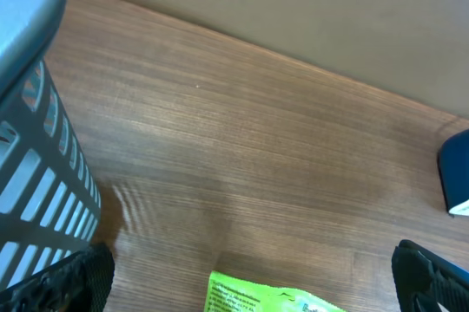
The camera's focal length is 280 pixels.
If you want to line up with the grey slatted basket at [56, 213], is it a left or a right move? Answer: left
If the hand keeps moving straight where it points, how far until the fingertips are level with the grey slatted basket in cm? Digits only. Answer: 6.7
